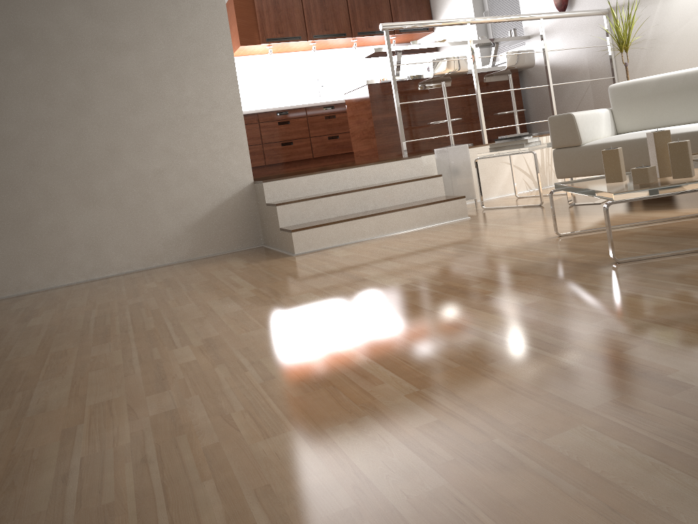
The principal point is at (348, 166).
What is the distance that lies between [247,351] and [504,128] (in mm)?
5245

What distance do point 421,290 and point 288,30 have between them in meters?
5.75

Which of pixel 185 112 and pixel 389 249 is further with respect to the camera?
pixel 185 112

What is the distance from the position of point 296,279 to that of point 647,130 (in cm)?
229

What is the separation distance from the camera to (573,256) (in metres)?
2.34

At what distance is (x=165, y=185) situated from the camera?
12.9 ft

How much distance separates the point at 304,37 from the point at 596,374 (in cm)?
667

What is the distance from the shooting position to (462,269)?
2420mm

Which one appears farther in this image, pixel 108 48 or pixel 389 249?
pixel 108 48

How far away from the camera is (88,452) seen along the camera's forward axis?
1.23m

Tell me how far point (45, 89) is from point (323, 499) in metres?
3.47

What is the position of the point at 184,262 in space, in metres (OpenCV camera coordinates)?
(-1.08, 0.63, 3.93)

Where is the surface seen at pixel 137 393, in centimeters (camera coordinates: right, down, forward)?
(-55, 59, 154)

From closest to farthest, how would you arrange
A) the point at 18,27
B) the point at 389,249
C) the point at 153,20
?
the point at 389,249 < the point at 18,27 < the point at 153,20

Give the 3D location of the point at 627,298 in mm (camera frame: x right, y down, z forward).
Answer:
(793, 376, 1700)

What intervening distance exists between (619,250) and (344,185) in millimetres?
2124

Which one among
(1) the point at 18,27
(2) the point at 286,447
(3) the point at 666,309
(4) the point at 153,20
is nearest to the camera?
(2) the point at 286,447

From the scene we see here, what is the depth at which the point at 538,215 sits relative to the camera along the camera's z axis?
3.55 meters

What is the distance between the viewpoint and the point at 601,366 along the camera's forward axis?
4.14 feet

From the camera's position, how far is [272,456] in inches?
43.0

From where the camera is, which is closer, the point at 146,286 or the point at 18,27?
the point at 146,286

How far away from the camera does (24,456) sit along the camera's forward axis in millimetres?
1262

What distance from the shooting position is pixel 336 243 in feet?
11.7
